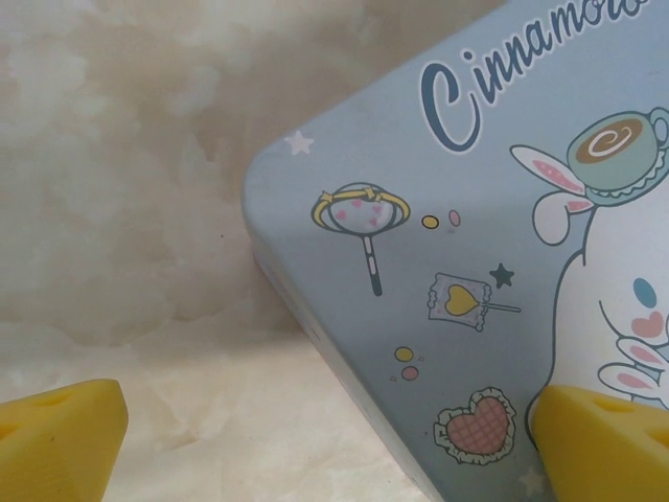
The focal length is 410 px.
1. Need the farther of the pale-blue cartoon tin near (490,209) and the spot at pixel (208,115) from the camera. Use a full sentence.
Out of the pale-blue cartoon tin near (490,209) and the spot at pixel (208,115), the one further from the camera is the spot at pixel (208,115).
2. The spot at pixel (283,81) closer than 0.31 m to the lens?
Yes
3. From where the camera sits, does the spot at pixel (122,185) lie nearer than the spot at pixel (452,415)?
No
4. The spot at pixel (364,19) further away than the spot at pixel (659,260)?
Yes
5. How far apart, point to point, are the spot at pixel (283,81) and the pale-blue cartoon tin near (490,209)? Reply in plain English.
Straight-line distance, the spot at pixel (283,81) to the pale-blue cartoon tin near (490,209): 0.116 m.
6. Please tell me the depth of the spot at pixel (448,90) as seen from the camera. Use a full sentence.
The range from the camera to the spot at pixel (448,90) is 0.101 m.
